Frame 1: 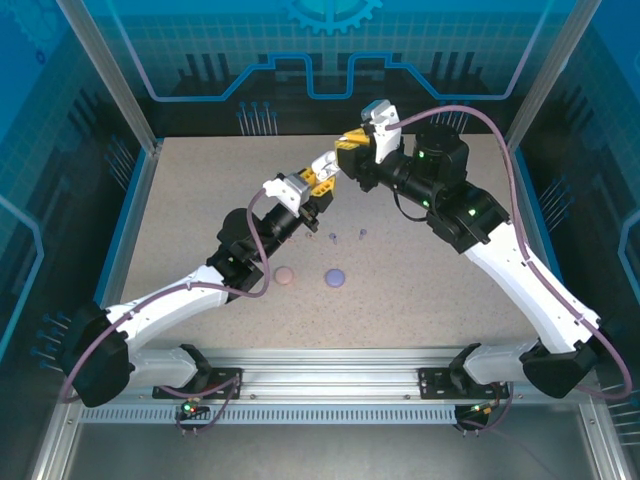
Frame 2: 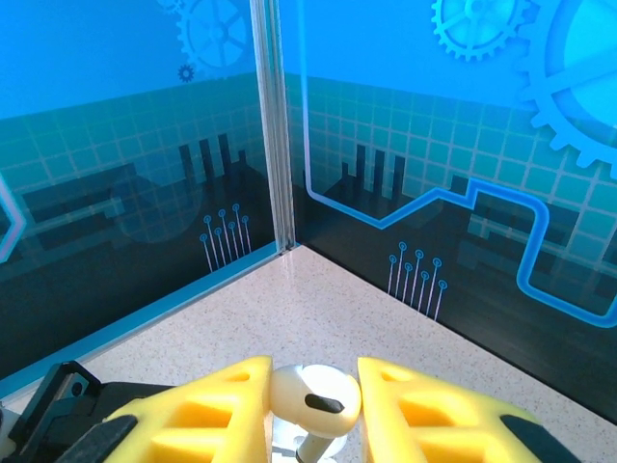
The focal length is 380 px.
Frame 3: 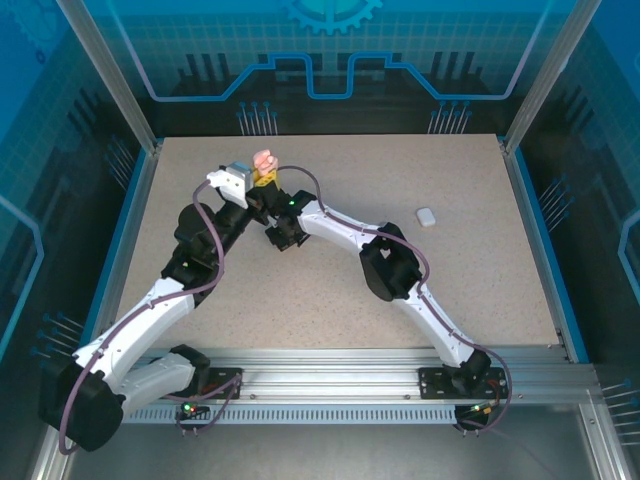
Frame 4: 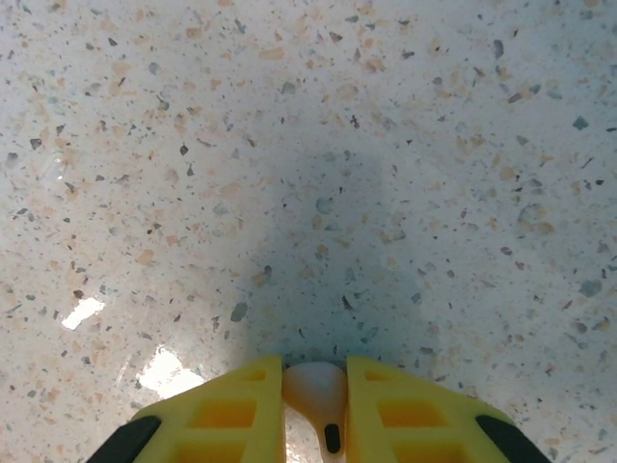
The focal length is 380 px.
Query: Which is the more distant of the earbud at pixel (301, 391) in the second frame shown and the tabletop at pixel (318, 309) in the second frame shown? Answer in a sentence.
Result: Comparing the tabletop at pixel (318, 309) in the second frame shown and the earbud at pixel (301, 391) in the second frame shown, the more distant object is the tabletop.
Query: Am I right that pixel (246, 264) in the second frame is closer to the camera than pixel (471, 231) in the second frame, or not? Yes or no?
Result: No
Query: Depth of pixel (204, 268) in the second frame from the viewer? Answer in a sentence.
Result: From where the picture was taken, pixel (204, 268) in the second frame is about 87.0 centimetres away.
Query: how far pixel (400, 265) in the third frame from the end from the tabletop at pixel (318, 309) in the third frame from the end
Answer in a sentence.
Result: The distance separating pixel (400, 265) in the third frame from the end and the tabletop at pixel (318, 309) in the third frame from the end is roughly 18.4 centimetres.
